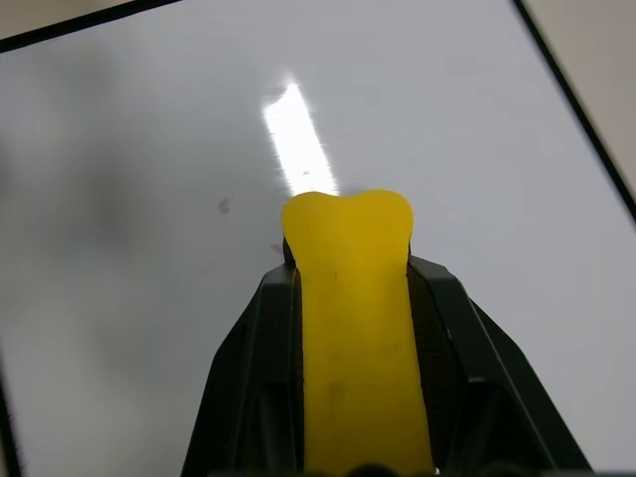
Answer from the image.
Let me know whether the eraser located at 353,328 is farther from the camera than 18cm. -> No.
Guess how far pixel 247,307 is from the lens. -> That's 7.5cm.
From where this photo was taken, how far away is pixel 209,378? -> Looks like 6.3cm.
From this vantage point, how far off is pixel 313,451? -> 7.1cm.
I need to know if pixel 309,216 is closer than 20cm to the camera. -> Yes.
